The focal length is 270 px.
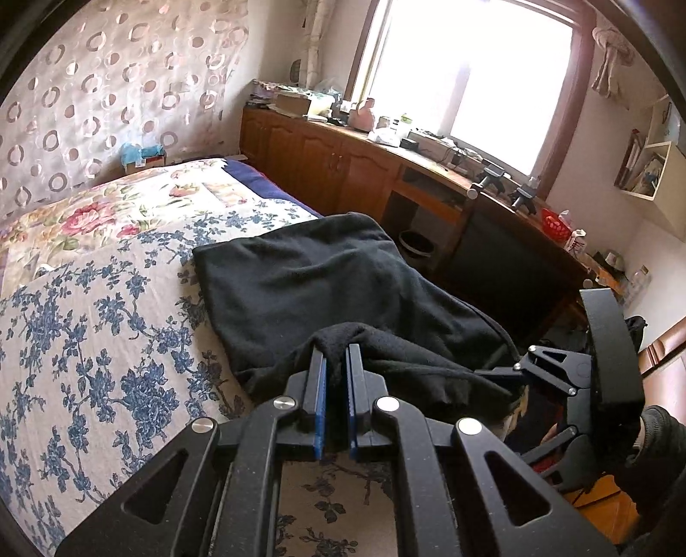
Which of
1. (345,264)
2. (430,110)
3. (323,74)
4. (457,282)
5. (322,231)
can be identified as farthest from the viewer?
(323,74)

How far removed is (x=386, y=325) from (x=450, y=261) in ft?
2.278

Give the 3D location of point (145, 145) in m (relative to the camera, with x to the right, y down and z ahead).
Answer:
(-1.394, -0.974, 1.346)

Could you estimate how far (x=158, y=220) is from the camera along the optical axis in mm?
743

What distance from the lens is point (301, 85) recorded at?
1.711 meters

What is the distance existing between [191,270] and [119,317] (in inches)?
4.07

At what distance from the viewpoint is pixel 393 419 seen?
7.0 centimetres

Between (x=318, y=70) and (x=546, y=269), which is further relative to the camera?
(x=318, y=70)

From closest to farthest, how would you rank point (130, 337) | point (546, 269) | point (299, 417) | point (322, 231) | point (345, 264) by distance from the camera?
point (299, 417) < point (130, 337) < point (345, 264) < point (322, 231) < point (546, 269)

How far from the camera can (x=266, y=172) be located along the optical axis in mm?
1885

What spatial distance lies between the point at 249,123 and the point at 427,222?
1.569 m

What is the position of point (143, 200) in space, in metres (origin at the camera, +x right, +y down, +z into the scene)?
(-0.794, -0.324, 0.821)

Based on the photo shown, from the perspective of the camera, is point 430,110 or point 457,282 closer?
point 457,282

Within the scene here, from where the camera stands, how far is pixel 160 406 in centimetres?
15.6

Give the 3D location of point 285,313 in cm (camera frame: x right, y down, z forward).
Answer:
(-5.4, 3.2, 24.4)

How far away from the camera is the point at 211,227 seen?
13.66 inches

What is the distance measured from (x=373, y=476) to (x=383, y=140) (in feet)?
5.000

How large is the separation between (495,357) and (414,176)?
4.133ft

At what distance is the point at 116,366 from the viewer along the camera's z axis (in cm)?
16.2

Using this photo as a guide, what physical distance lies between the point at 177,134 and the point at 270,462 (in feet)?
7.190

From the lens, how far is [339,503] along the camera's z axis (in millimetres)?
140

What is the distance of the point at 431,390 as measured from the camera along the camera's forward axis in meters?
0.139

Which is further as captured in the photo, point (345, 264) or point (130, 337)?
point (345, 264)
